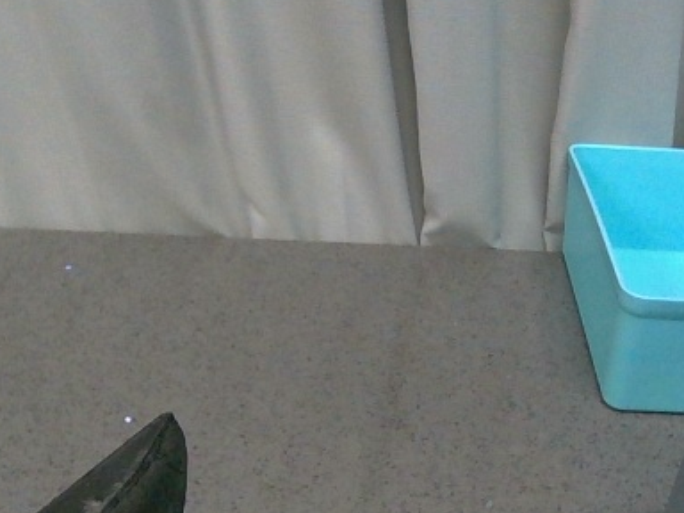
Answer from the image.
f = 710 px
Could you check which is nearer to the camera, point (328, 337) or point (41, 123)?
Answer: point (328, 337)
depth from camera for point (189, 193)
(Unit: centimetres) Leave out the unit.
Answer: 67.2
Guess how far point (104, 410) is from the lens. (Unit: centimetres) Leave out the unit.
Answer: 49.0
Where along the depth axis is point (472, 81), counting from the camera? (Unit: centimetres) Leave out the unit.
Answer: 57.7
